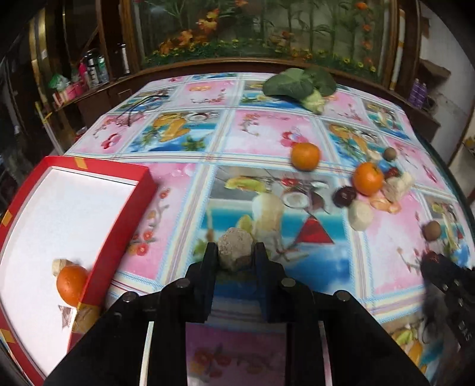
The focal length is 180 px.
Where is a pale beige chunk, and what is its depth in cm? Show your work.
Pixel: (234, 249)
Edges: (230, 271), (239, 228)
Size in pixels = sqrt((239 - 230)^2 + (271 - 228)^2) = 44 px
Physical size ≈ 2.9 cm
Depth = focal length * physical size / size in pixels = 180 * 2.9 / 44 = 11.9 cm
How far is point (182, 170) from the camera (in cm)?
18.7
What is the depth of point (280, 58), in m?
0.870
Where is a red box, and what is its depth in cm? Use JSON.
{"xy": [125, 226], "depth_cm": 12.6}
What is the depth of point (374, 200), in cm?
15.4
